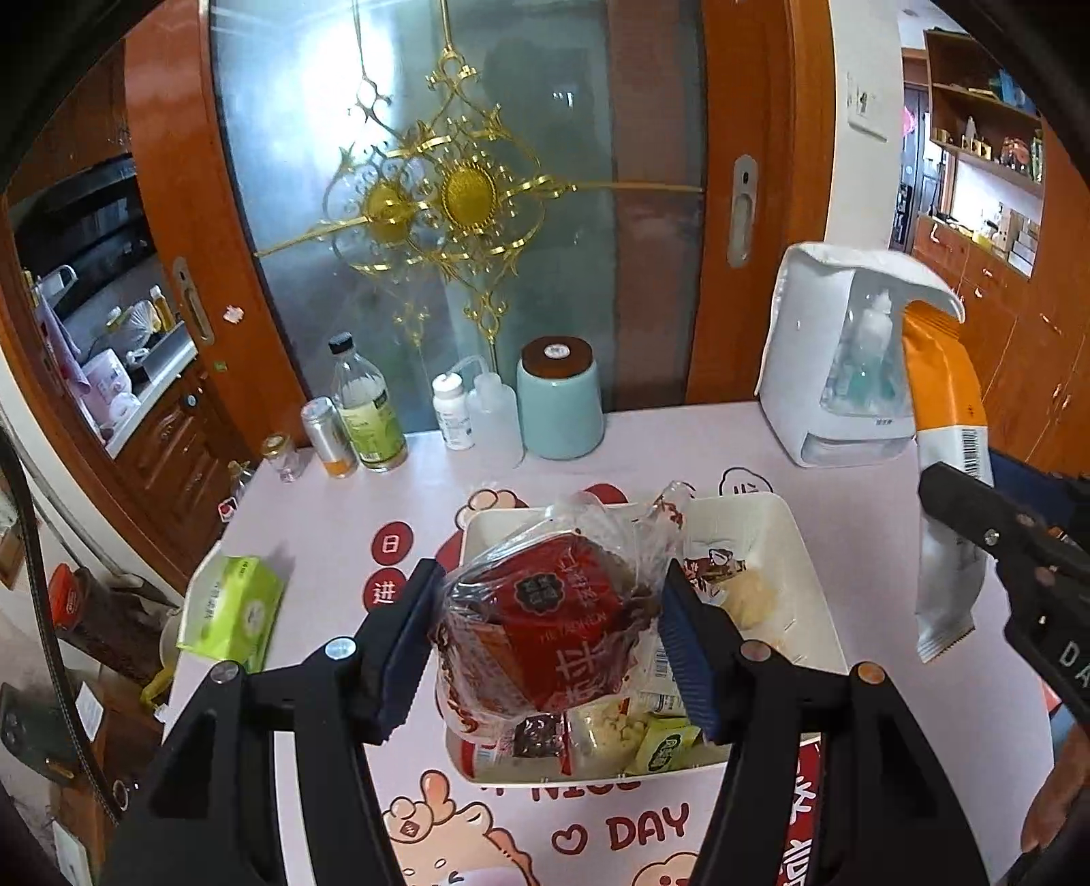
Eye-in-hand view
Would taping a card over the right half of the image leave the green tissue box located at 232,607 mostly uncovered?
yes

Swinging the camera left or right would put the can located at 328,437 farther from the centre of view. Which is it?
right

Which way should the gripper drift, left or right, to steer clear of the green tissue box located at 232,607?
right

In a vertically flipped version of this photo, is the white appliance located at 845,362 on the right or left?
right

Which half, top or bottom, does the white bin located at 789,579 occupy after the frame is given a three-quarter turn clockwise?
top

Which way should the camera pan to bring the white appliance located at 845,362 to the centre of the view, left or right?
right

